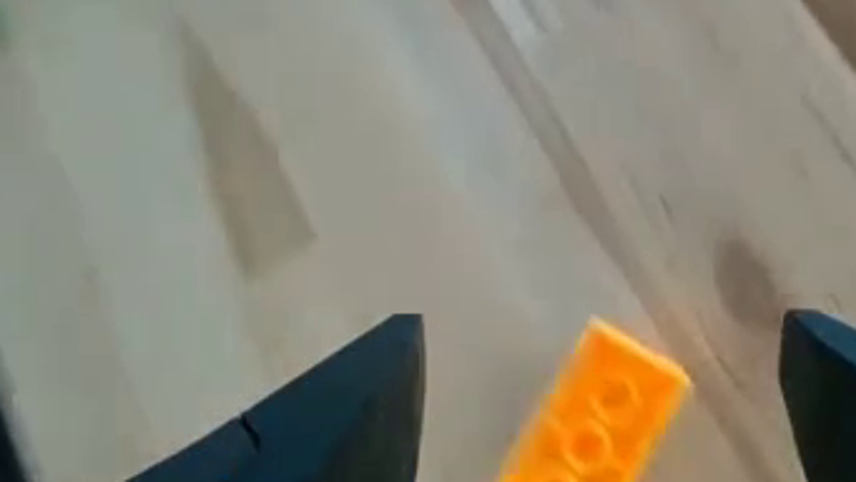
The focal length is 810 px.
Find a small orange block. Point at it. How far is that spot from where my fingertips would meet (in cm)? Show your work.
Where the fingertips would meet: pixel (611, 344), depth: about 10.9 cm
Small orange block: pixel (583, 450), depth: about 23.4 cm
Ahead = object depth - fingertip depth = 23.4 - 10.9 = 12.5 cm
Right of the fingertips: about 0.4 cm
Down from the fingertips: about 5.2 cm
Distance = sqrt(ahead^2 + right^2 + down^2) = sqrt(12.5^2 + 0.4^2 + 5.2^2) = 13.5 cm
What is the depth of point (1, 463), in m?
0.292
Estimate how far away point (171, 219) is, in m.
0.299
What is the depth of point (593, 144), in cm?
27.2
